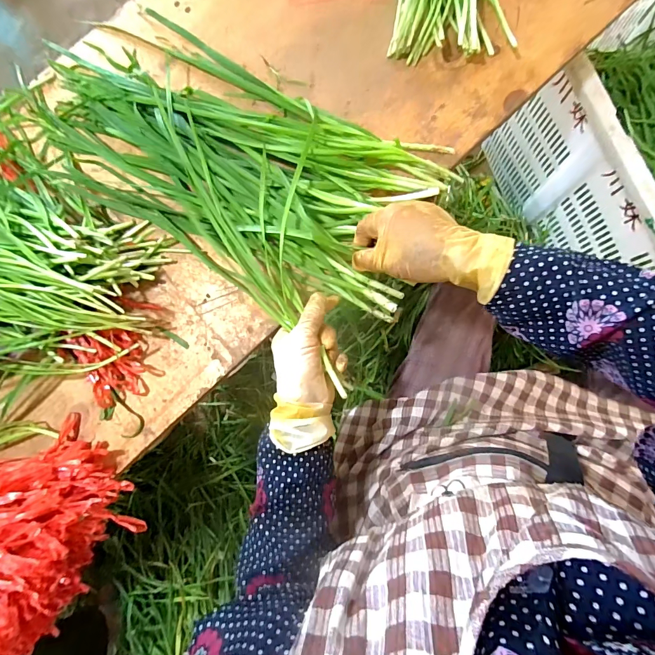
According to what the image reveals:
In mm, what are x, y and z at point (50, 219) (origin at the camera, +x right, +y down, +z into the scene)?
(-284, -111, 371)

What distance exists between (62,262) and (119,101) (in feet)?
0.716

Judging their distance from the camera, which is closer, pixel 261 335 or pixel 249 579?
pixel 249 579

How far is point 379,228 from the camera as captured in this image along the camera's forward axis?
0.311 meters

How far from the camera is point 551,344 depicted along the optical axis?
0.916 ft

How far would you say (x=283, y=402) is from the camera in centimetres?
32.9

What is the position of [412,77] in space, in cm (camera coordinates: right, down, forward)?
(10.3, -30.4, 43.3)

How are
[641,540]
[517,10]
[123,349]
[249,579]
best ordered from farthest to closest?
[517,10] → [123,349] → [249,579] → [641,540]

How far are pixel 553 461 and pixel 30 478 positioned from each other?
53.4 centimetres

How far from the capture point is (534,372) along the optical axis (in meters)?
0.501

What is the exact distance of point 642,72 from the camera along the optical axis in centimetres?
68.1

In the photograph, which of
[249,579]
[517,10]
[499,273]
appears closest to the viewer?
[499,273]

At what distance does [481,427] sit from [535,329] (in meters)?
0.190

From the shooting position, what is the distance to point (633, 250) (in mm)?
532

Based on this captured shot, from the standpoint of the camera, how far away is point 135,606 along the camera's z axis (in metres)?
0.766

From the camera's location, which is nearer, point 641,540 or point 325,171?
point 641,540

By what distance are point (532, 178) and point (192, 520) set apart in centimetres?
104.2

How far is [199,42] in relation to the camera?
17.83 inches

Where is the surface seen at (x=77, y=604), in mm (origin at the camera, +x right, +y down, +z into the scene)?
(-645, 715, 946)

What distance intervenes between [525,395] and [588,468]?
0.357 feet

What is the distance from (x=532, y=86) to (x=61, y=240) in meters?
0.545

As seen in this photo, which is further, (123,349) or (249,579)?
(123,349)

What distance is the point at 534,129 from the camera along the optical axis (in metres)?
0.644
